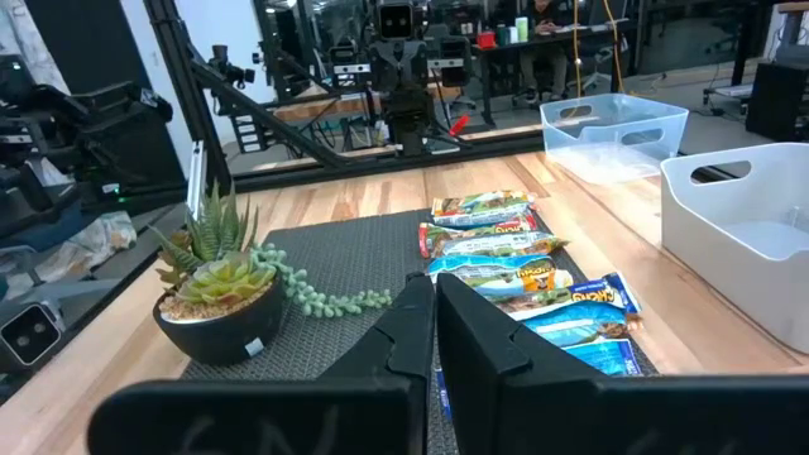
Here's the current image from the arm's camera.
Query: How far does the white bin located at x=735, y=220 sit from the gripper fingertips, in cm?
Result: Roughly 44.7 centimetres
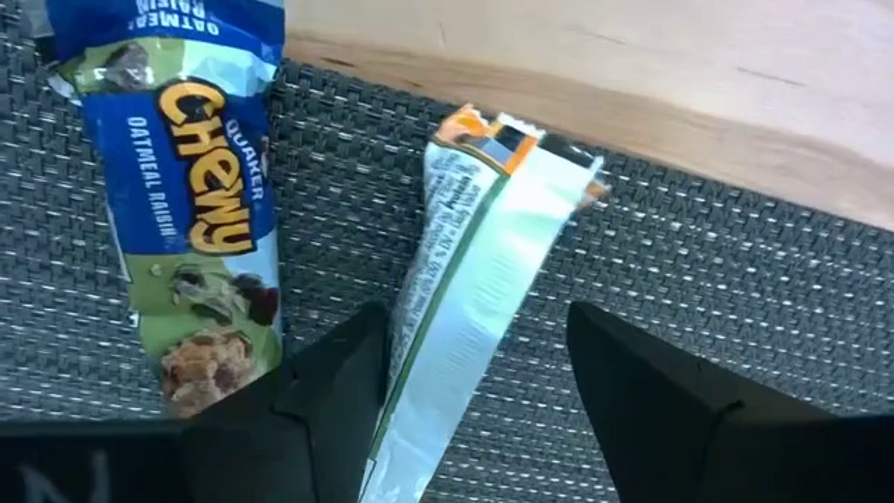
Query: How far does the blue-and-green wrapper sit from the gripper fingertips, in cm?
Result: Roughly 8.3 centimetres
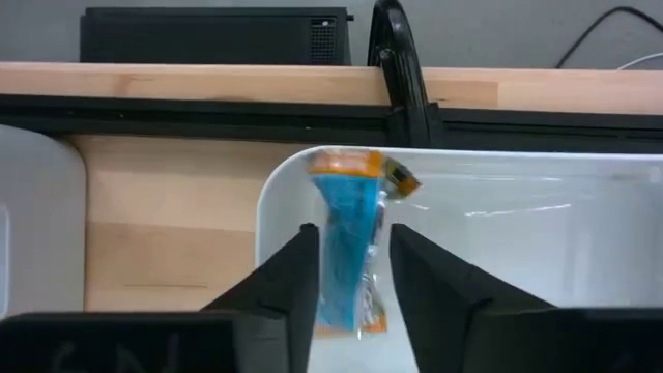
Query: How far does the white bin located at x=549, y=217 sit from the gripper fingertips, in cm?
Result: Roughly 12.6 centimetres
